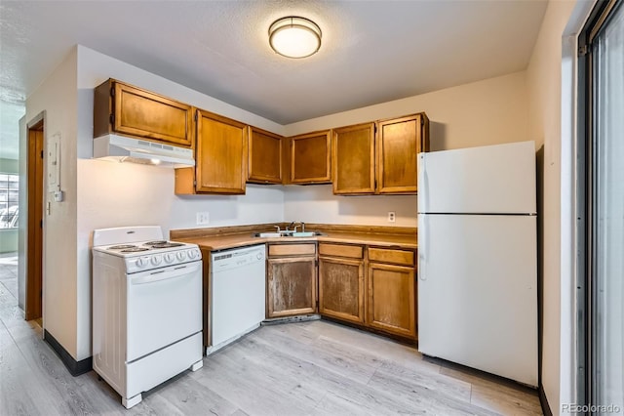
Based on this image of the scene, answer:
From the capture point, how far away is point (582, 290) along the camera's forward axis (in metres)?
1.31

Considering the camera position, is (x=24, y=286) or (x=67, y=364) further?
(x=24, y=286)

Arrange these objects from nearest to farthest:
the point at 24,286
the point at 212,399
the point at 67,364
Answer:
the point at 212,399, the point at 67,364, the point at 24,286

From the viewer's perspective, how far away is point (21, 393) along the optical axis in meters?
1.85

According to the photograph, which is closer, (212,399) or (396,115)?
(212,399)

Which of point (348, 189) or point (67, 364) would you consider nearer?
point (67, 364)

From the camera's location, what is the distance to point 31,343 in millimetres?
2494

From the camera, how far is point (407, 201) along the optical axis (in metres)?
3.02

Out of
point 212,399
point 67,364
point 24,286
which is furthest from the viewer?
point 24,286

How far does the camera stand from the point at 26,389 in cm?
188

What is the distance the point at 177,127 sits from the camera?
240 cm

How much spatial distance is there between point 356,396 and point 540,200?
1.84 meters

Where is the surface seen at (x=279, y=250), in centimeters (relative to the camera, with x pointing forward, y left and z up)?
(293, 34, -45)

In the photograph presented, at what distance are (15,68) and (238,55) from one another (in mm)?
1914

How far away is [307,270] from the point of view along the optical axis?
3000 mm

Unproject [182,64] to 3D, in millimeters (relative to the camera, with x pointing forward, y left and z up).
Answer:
(2344, 1093, 1208)

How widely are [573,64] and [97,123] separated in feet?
9.77

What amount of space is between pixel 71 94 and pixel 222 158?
48.1 inches

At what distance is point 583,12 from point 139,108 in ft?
8.76

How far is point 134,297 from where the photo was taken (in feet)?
5.82

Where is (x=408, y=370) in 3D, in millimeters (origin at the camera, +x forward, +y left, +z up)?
(2131, -739, -1248)

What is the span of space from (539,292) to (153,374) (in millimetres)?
2686

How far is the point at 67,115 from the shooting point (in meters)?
2.18
